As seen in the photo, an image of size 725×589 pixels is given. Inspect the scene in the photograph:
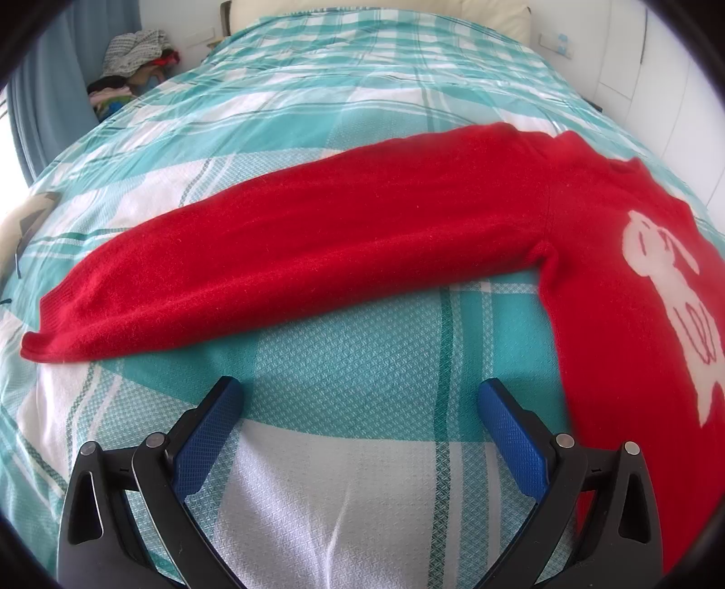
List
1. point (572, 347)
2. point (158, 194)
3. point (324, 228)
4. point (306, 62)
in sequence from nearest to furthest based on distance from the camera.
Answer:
1. point (572, 347)
2. point (324, 228)
3. point (158, 194)
4. point (306, 62)

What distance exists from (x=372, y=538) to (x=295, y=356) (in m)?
0.07

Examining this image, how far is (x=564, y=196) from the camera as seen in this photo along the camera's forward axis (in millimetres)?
150

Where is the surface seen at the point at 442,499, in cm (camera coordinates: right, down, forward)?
(2.7, 6.4, 7.0)

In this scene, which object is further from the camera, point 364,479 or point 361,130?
point 361,130

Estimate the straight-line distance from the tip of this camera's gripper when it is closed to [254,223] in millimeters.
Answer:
93

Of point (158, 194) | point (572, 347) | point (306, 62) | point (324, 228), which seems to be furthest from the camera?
point (306, 62)

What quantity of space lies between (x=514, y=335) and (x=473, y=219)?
64 mm

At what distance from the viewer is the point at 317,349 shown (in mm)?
101

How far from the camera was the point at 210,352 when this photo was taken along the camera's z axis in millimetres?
101

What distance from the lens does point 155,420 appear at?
0.265ft

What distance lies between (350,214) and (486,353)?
0.09 m

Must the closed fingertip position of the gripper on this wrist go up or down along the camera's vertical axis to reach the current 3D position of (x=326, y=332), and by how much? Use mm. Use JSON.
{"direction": "up", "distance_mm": 23}

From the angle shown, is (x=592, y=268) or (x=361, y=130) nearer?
(x=592, y=268)

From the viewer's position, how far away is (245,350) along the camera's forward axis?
0.333 ft

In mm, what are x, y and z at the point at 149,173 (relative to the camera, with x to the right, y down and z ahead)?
(-195, -118, 186)

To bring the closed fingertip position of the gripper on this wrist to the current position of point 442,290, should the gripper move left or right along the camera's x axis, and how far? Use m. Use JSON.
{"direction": "right", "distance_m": 0.037}

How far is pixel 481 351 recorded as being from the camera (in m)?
0.10

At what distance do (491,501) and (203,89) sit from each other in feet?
2.40

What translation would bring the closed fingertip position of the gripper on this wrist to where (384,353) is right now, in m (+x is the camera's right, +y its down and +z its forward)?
(0.010, -0.015, -0.029)

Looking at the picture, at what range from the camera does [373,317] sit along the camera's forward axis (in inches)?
4.33

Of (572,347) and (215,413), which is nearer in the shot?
(215,413)

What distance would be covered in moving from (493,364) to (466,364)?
1.2 centimetres

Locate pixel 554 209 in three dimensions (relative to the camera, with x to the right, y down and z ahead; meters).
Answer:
(0.125, -0.059, 0.141)

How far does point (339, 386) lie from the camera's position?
0.305ft

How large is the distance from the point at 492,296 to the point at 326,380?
8.2cm

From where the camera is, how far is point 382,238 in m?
0.13
